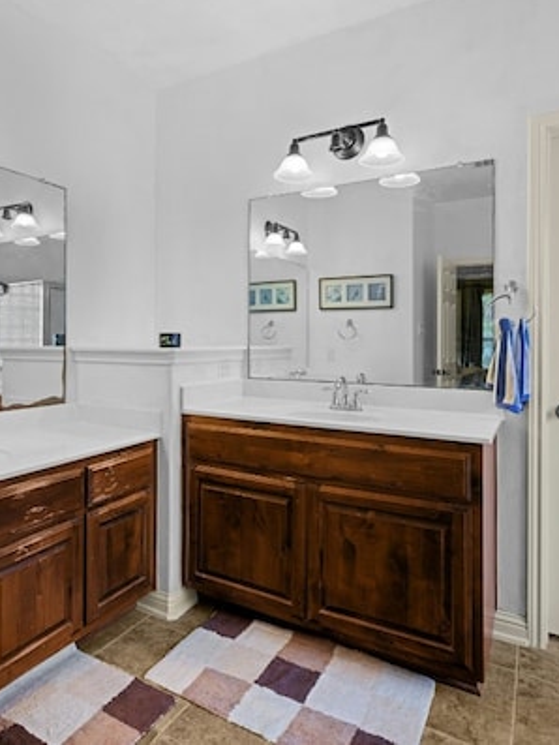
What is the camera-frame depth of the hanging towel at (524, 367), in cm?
207.2
